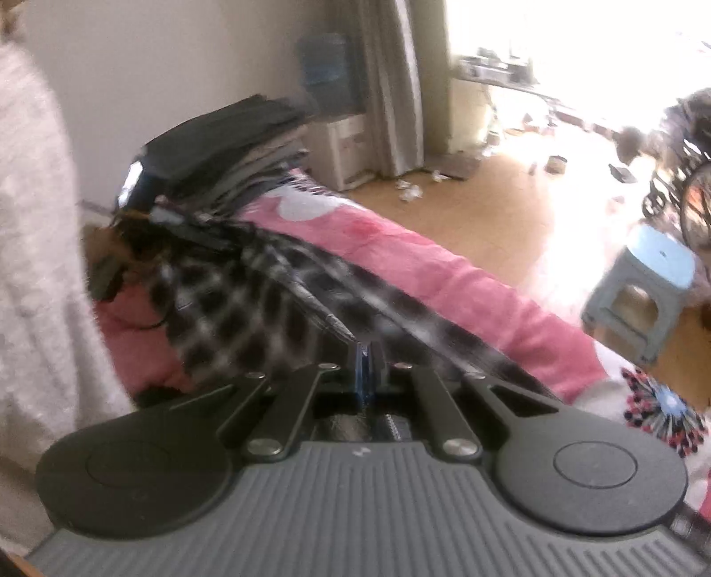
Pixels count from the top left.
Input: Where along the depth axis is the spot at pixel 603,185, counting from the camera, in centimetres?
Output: It's 142.2 centimetres away.
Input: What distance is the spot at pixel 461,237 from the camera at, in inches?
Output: About 48.7 inches from the camera.
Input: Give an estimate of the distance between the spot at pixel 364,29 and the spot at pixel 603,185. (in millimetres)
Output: That's roughly 1505 millimetres.
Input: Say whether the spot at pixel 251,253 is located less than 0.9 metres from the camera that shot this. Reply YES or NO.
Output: YES
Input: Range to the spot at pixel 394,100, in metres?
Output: It's about 1.438 metres away.
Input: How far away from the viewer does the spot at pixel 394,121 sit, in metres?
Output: About 1.503 metres.
